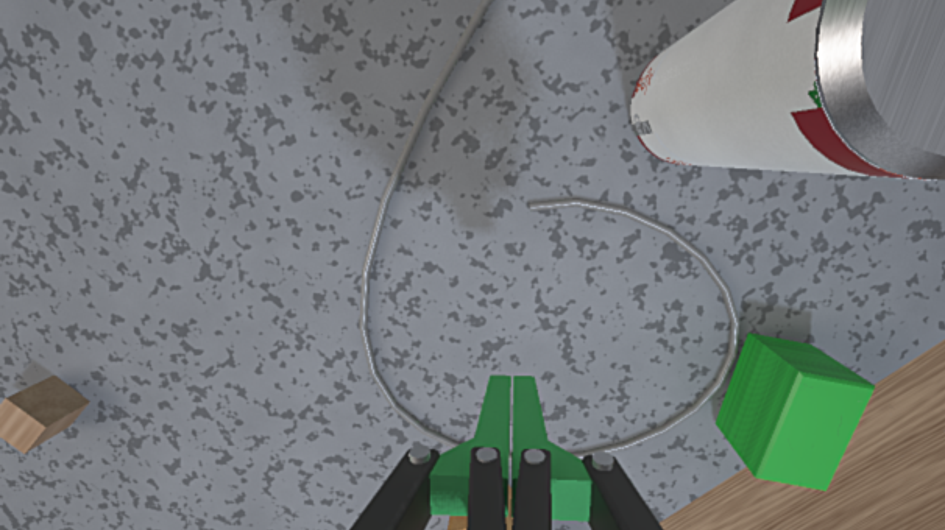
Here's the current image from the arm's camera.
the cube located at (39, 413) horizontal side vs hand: Left
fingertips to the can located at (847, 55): 0.12 m
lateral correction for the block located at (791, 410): Right
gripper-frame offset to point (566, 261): 0.03 m to the right / 0.02 m up / 0.09 m forward
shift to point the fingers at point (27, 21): 0.23 m to the left / 0.14 m up
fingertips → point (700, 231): 0.14 m
